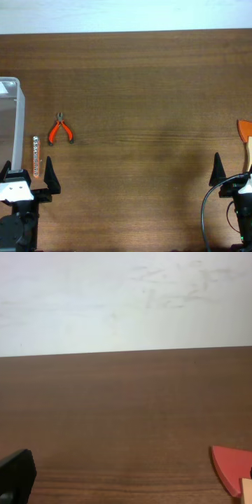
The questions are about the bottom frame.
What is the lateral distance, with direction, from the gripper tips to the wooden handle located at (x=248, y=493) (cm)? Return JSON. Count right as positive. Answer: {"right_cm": 11.5}
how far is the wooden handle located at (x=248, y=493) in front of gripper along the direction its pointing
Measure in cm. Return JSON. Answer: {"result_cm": 9.6}
